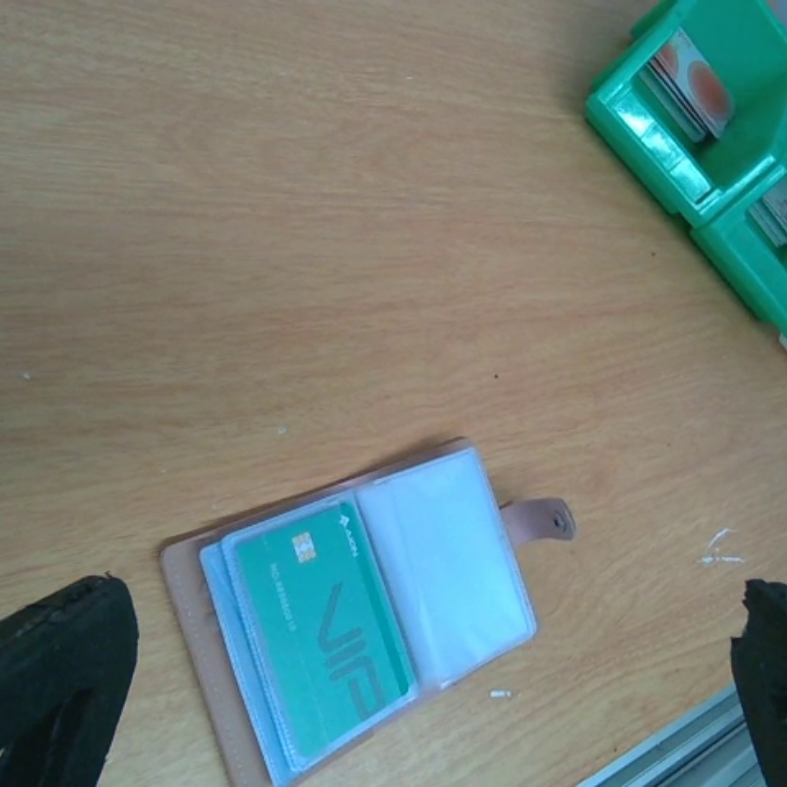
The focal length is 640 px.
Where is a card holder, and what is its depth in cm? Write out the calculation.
Position in the image: (425, 517)
Endpoints: (199, 674), (514, 561)
Size in the image = sqrt((514 - 199)**2 + (674 - 561)**2) = 335 px
True size ~ 14.4 cm
Distance from the camera = focal length * true size / size in the image = 640 * 14.4 / 335 = 27.5 cm
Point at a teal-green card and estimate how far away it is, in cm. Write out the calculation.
Position in the image: (323, 632)
Endpoints: (289, 522), (356, 731)
Size in the image = sqrt((356 - 289)**2 + (731 - 522)**2) = 219 px
True size ~ 8.8 cm
Distance from the camera = focal length * true size / size in the image = 640 * 8.8 / 219 = 25.7 cm
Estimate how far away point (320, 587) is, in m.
0.263
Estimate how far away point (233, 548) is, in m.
0.249
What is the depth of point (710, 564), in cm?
41.1
